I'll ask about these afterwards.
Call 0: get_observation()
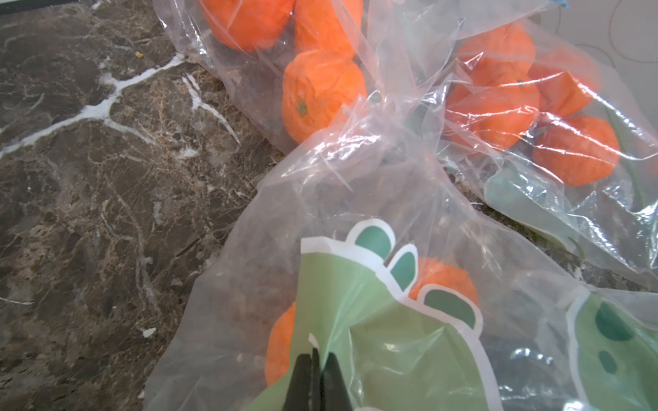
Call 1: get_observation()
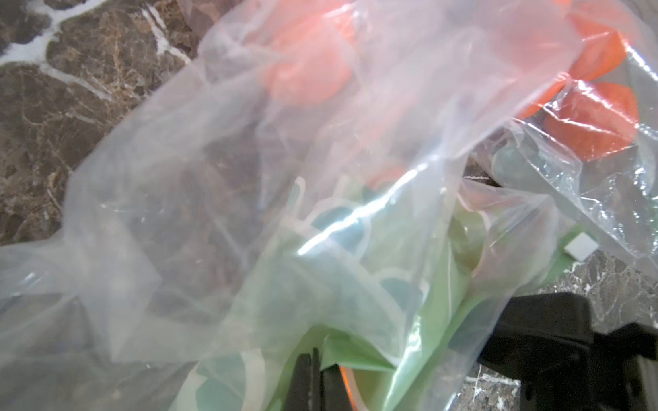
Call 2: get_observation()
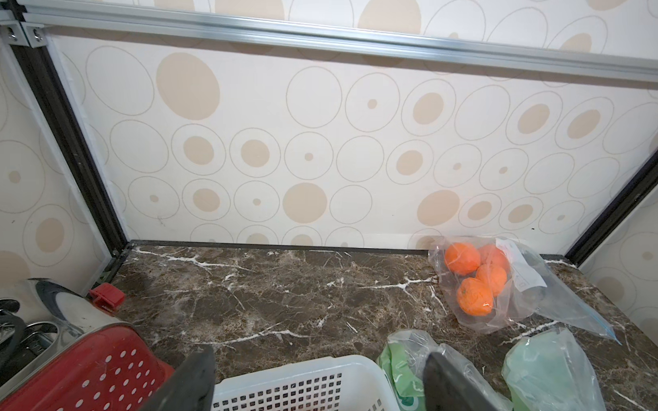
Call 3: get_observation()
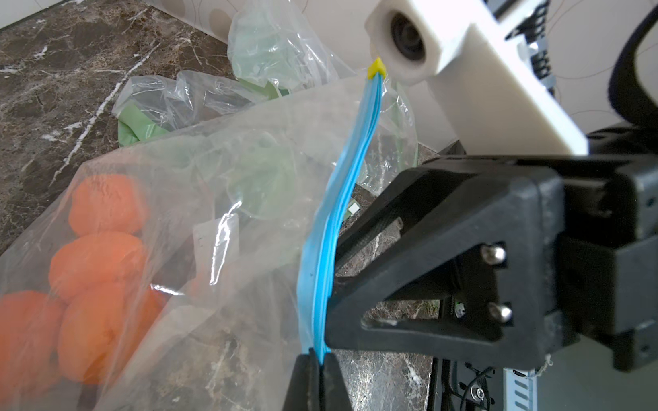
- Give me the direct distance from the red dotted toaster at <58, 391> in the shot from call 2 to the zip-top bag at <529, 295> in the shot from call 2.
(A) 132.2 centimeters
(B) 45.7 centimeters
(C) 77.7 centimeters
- C
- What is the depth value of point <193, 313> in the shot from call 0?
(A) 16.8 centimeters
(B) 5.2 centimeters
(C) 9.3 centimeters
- A
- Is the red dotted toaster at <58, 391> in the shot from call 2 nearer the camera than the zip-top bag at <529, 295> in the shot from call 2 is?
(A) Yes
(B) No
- A
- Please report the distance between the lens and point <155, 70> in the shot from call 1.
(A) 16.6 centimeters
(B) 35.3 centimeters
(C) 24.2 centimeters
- A
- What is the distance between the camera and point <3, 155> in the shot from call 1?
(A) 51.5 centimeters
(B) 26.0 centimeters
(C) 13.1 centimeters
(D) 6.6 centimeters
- C
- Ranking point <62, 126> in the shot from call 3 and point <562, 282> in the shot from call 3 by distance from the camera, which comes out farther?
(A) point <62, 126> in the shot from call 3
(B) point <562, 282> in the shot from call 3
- A
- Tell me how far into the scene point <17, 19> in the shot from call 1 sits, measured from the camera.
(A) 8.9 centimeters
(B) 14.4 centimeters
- B
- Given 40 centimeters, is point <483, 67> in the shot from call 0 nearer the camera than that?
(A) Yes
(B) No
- A
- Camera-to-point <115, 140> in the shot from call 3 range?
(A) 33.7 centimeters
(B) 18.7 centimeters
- A
